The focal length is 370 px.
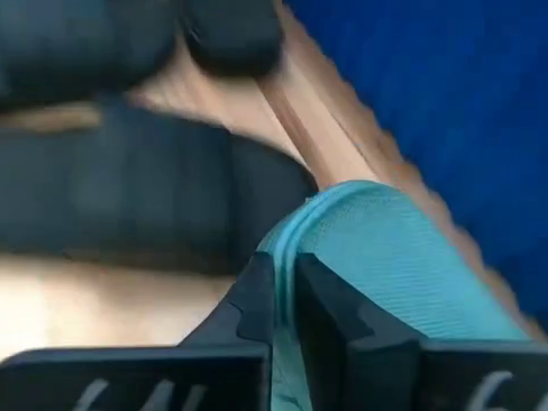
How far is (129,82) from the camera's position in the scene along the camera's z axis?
0.285m

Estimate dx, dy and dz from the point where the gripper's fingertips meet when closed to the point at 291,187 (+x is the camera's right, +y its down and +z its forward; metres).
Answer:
(0.007, -0.030, 0.119)

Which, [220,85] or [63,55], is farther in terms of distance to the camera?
[220,85]

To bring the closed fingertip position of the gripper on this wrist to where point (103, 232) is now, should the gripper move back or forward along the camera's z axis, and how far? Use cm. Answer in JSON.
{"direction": "forward", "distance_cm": 5.2}

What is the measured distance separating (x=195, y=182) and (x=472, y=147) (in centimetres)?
16.3

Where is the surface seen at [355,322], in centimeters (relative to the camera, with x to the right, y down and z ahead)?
(1.4, 2.1, 6.7)

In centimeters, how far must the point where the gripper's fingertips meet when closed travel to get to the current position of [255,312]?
4.1

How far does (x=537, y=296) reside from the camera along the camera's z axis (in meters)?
0.217

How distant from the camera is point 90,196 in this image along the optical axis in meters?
0.162

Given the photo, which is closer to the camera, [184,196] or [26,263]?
[184,196]

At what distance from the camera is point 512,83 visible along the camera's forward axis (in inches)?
7.46

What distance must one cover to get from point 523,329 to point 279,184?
0.545 ft

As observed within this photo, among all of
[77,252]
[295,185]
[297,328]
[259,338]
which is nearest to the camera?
[259,338]

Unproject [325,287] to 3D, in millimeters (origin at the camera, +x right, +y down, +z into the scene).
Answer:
(11, 18, 82)

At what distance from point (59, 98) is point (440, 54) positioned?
24.9cm

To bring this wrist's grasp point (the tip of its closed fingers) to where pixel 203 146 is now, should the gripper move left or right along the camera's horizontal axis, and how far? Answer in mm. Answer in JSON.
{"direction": "left", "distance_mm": 42}

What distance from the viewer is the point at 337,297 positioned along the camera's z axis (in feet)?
0.253

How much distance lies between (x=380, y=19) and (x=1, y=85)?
0.267 meters

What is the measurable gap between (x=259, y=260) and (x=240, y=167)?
0.137 metres

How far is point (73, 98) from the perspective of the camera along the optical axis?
0.832 feet

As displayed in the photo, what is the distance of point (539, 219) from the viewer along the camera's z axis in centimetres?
19.9

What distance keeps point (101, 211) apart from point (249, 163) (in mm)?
100

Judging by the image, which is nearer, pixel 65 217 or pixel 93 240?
pixel 93 240

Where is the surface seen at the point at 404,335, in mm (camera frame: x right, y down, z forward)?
(22, 22, 63)

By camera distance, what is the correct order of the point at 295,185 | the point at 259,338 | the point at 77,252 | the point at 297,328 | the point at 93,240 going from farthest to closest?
the point at 295,185 → the point at 77,252 → the point at 93,240 → the point at 297,328 → the point at 259,338

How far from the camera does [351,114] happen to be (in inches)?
12.35

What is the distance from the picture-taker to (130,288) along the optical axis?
206 mm
